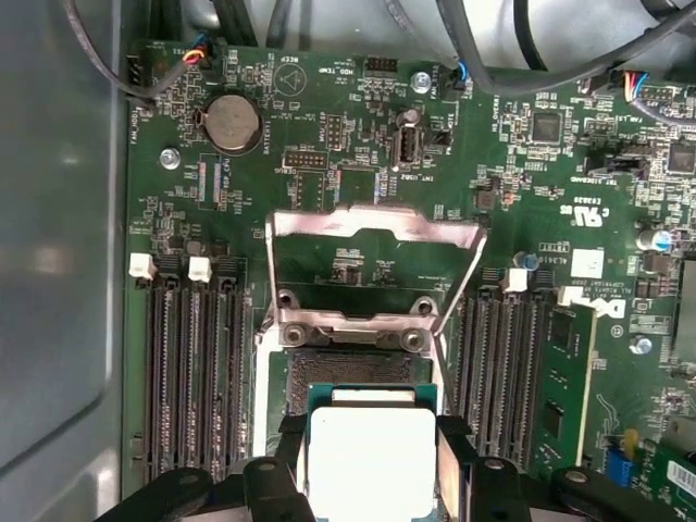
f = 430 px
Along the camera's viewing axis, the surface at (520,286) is 6 inches out.
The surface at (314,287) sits 7 inches from the camera.
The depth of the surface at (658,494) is 6 inches.
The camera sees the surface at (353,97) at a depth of 7 inches.
